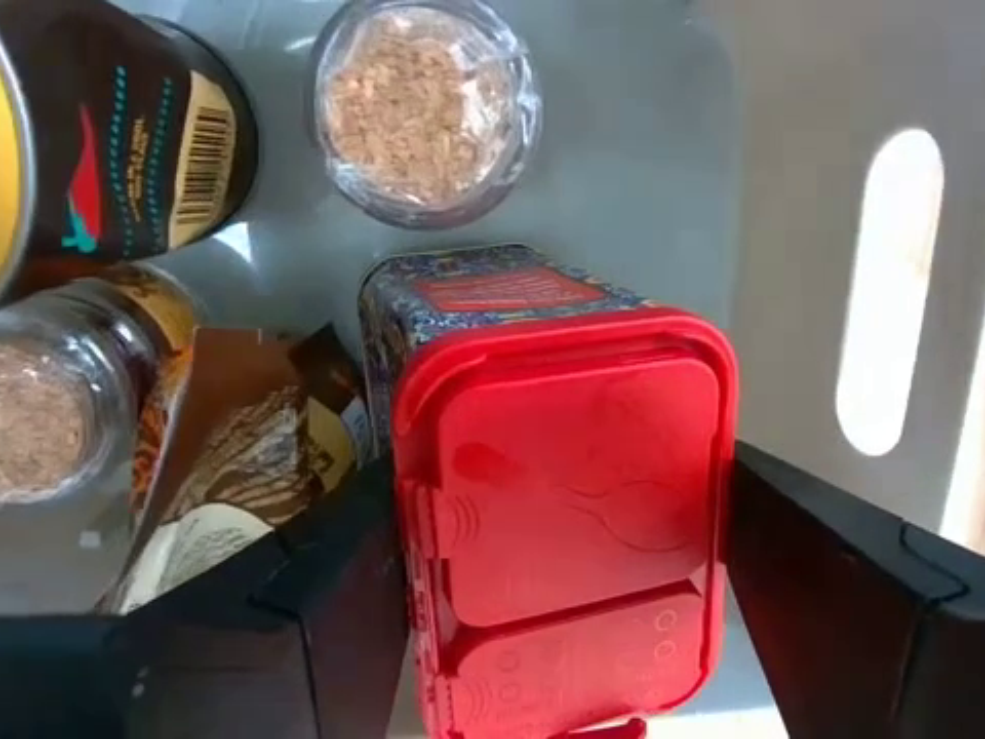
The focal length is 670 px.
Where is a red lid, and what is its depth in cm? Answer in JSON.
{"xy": [565, 417], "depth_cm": 8.3}
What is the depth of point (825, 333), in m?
0.184
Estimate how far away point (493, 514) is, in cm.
8.4
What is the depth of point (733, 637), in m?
0.207
